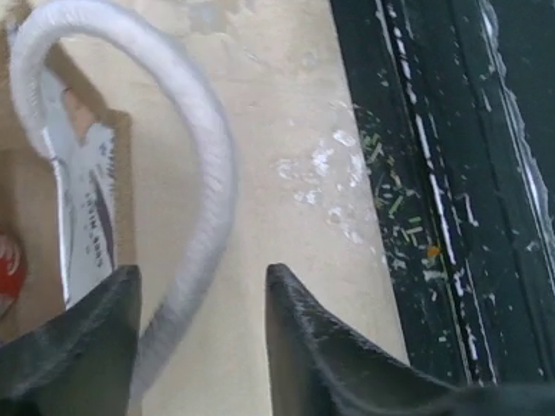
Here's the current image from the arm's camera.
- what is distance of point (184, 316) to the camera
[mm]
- Somewhere near 136mm.
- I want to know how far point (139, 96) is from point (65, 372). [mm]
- Estimated: 302mm.
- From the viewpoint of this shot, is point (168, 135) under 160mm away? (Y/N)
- N
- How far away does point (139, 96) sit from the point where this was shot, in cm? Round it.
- That's 36cm.
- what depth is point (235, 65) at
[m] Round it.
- Depth: 0.37m.
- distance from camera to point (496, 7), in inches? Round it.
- Close to 15in.
